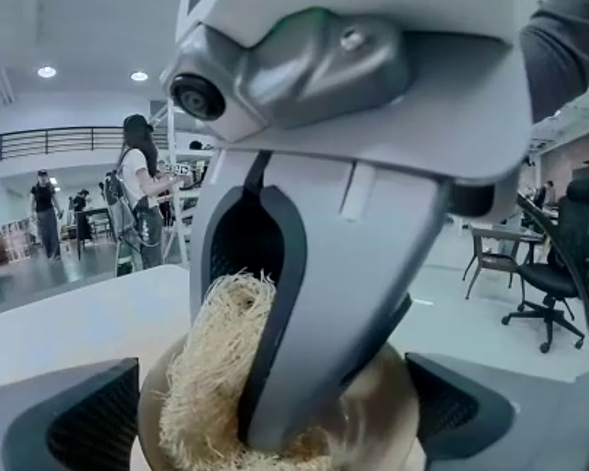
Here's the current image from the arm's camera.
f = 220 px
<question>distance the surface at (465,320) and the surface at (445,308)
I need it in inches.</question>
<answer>8.7</answer>
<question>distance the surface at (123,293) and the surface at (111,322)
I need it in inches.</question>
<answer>3.8</answer>
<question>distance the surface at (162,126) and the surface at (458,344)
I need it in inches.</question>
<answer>130.3</answer>
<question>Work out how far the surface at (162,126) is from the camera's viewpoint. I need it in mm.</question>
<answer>2046</answer>
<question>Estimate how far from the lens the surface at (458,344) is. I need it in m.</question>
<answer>1.215</answer>
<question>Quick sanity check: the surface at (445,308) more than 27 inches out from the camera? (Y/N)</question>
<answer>Y</answer>
